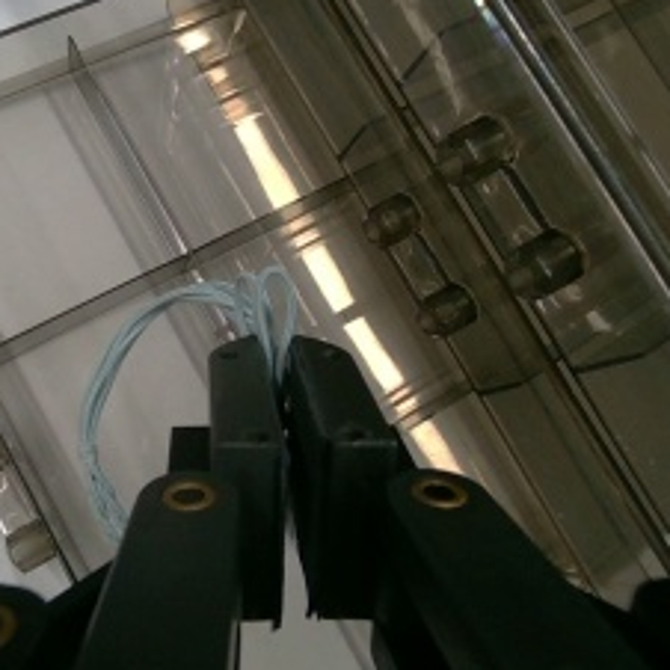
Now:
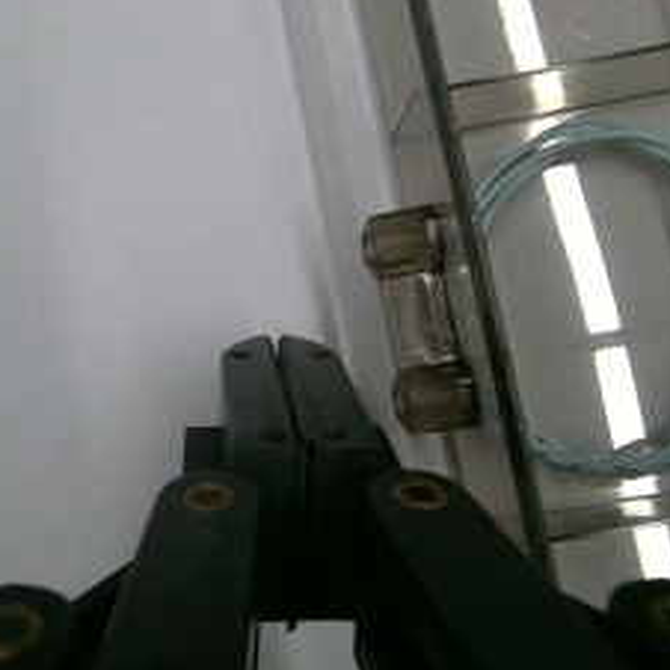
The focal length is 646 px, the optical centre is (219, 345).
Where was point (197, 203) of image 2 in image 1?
out of view
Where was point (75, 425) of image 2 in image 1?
out of view
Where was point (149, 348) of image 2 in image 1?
out of view
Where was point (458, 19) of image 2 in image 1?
[8, 282]
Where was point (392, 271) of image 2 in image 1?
out of view
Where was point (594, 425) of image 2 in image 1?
hidden
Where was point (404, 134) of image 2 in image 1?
out of view
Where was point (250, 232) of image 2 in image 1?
out of view
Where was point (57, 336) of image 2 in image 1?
out of view
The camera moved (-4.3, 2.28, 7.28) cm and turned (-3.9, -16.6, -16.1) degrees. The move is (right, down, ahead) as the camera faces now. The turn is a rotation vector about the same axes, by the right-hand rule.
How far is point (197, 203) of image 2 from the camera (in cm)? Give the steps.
Match in image 1: out of view, so can't triangulate
Estimated depth ≈ 12.1 cm
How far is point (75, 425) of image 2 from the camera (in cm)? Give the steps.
Match in image 1: out of view, so can't triangulate
Estimated depth ≈ 11.7 cm
